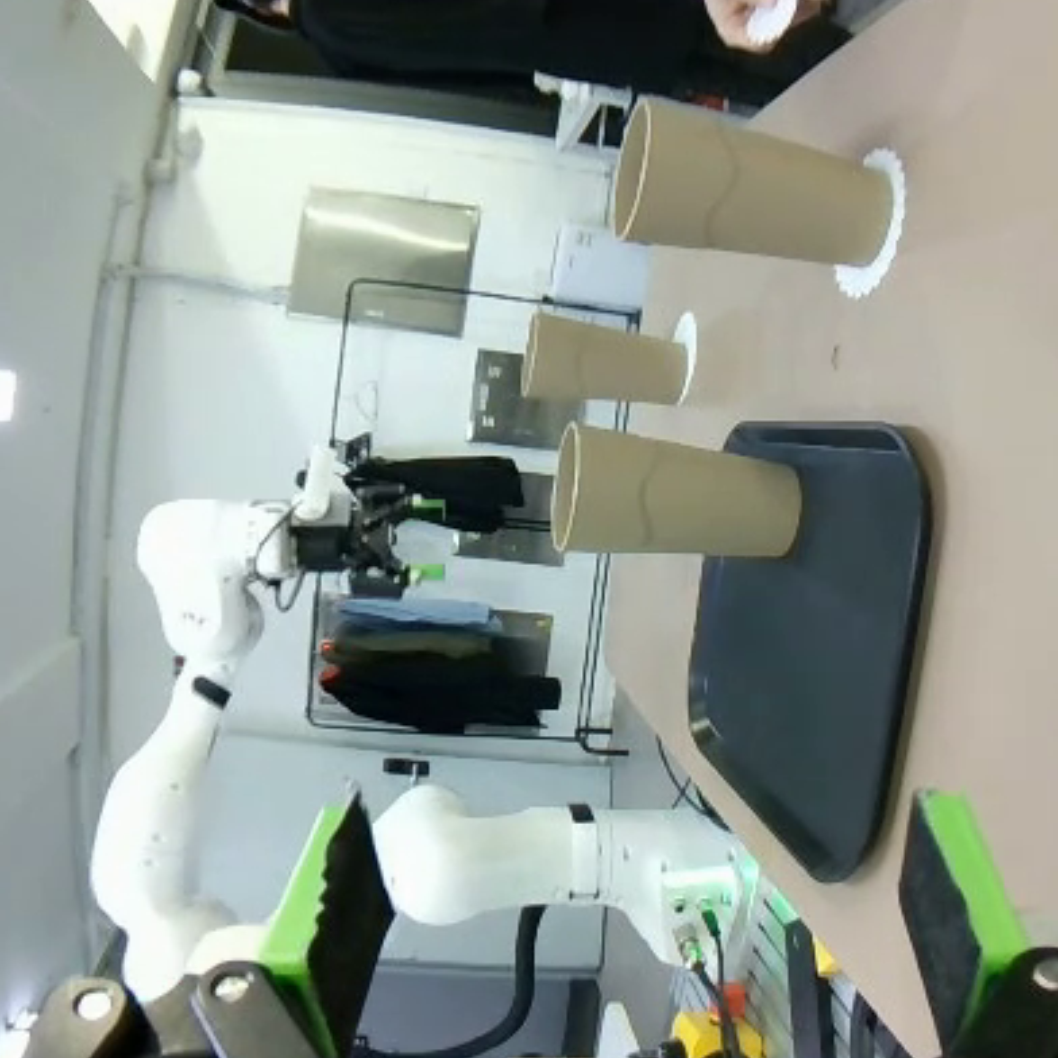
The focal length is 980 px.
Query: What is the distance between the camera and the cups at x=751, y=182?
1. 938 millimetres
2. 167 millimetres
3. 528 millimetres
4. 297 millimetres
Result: 3
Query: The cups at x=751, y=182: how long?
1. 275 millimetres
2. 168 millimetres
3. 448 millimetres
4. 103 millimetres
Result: 2
